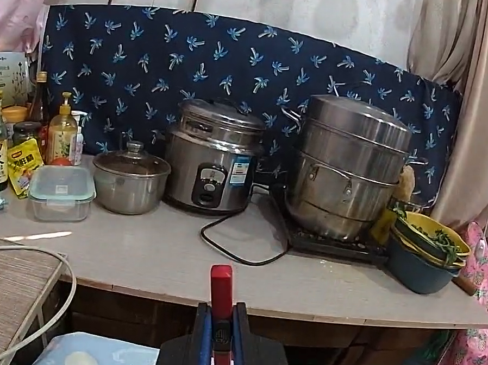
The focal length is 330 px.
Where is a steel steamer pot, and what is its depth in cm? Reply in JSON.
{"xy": [351, 166], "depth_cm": 68.7}
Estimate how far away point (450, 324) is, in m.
0.632
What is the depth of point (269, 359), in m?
0.090
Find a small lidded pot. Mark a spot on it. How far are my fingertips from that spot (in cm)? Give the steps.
Where the fingertips would meet: pixel (221, 311), depth ≈ 13.1 cm
Small lidded pot: pixel (128, 182), depth ≈ 71.5 cm
Forward = object depth − fingertip depth = 71.5 − 13.1 = 58.4 cm
Right of the fingertips ≈ -20.6 cm
Down from the fingertips ≈ -12.8 cm
Distance = √(forward² + right² + down²) = √(58.4² + (-20.6)² + (-12.8)²) = 63.2 cm
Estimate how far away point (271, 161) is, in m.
1.082
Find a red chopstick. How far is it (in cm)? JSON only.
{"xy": [221, 290], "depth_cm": 11.4}
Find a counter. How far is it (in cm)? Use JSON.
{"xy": [166, 253], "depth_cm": 65.3}
